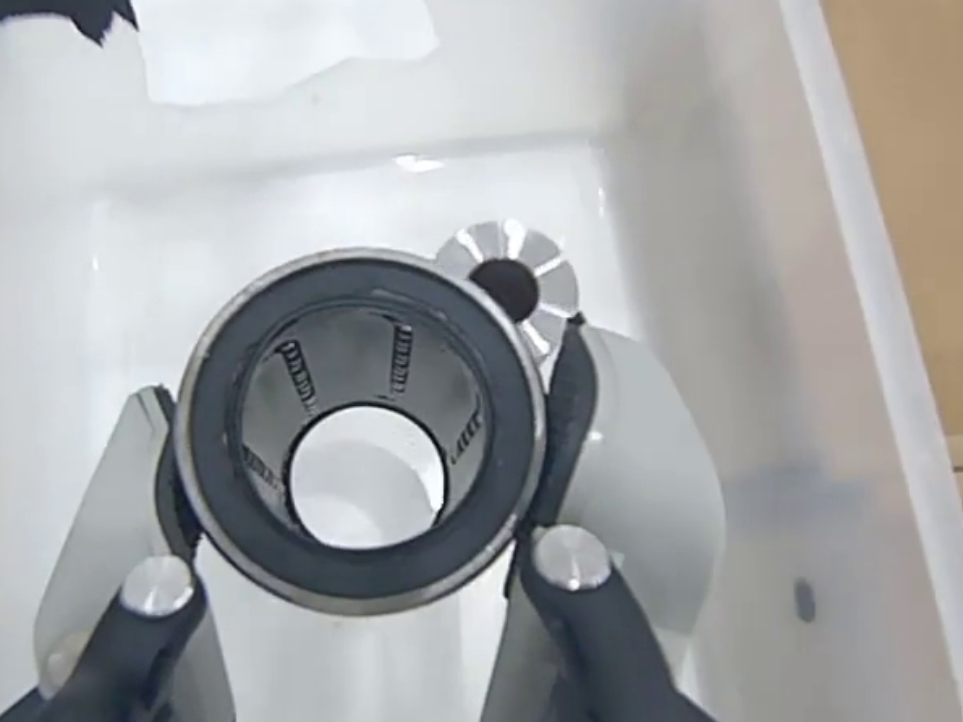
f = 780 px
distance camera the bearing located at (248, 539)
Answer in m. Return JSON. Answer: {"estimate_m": 0.102}
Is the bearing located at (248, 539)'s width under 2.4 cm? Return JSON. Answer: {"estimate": false}
